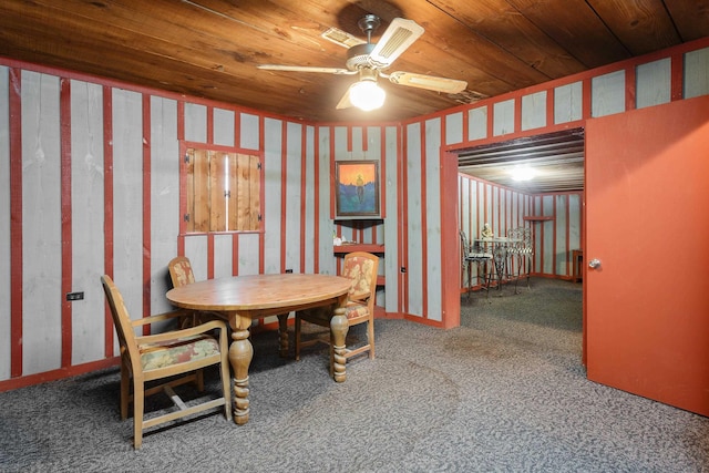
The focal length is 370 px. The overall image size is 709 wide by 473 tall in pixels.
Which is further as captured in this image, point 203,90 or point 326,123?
point 326,123

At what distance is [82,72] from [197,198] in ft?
4.77

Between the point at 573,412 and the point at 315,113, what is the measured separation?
3.92 metres

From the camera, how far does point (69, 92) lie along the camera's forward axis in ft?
10.6

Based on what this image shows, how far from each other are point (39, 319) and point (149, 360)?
173 centimetres

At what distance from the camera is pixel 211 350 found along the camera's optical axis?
7.82 feet

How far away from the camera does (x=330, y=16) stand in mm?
2395

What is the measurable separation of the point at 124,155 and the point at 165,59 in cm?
106

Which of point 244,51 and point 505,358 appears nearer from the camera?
point 244,51

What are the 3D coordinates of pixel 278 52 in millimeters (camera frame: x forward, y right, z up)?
(2943, -601, 1457)

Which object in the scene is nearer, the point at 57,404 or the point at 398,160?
the point at 57,404

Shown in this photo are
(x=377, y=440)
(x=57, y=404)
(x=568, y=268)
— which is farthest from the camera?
(x=568, y=268)

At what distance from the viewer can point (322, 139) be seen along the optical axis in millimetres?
5031

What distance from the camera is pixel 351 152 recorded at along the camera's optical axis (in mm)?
5047

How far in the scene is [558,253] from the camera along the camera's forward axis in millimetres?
9750

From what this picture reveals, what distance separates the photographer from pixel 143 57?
2.98m

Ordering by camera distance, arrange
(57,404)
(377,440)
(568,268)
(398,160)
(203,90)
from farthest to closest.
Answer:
(568,268) > (398,160) > (203,90) > (57,404) > (377,440)

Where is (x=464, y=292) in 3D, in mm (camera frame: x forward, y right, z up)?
(7367, 2185, -1120)

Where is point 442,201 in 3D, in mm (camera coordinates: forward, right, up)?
(4582, 1086, 437)

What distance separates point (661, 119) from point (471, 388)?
2.37 metres

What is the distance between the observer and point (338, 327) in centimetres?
300

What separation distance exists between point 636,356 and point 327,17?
128 inches

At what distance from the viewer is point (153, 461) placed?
2004mm
